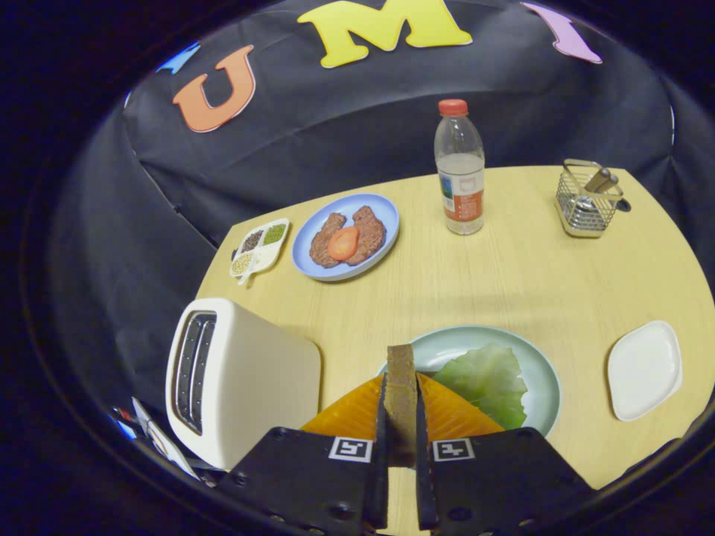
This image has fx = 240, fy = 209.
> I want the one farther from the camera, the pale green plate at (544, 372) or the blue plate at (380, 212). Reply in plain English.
Between the pale green plate at (544, 372) and the blue plate at (380, 212), the one lying at greater depth is the blue plate.
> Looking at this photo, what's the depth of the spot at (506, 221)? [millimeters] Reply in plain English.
The spot at (506, 221) is at a depth of 342 millimeters.
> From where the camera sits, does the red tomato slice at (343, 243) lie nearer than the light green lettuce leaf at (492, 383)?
No.
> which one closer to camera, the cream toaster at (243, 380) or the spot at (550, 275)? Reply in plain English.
Between the spot at (550, 275) and the cream toaster at (243, 380), the nearer to the camera turns out to be the cream toaster at (243, 380).
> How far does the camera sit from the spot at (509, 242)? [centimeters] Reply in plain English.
From the lens, the spot at (509, 242) is about 31.4 centimeters away.
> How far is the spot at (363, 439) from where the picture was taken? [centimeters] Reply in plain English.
The camera sees the spot at (363, 439) at a depth of 6.8 centimeters.
